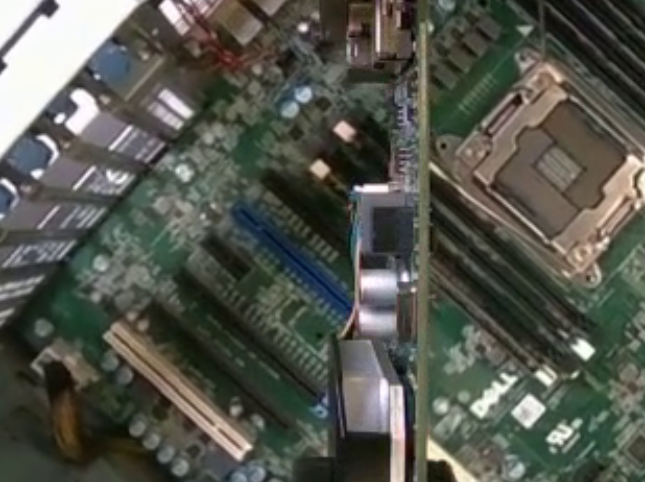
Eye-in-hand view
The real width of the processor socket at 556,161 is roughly 8.1 cm.
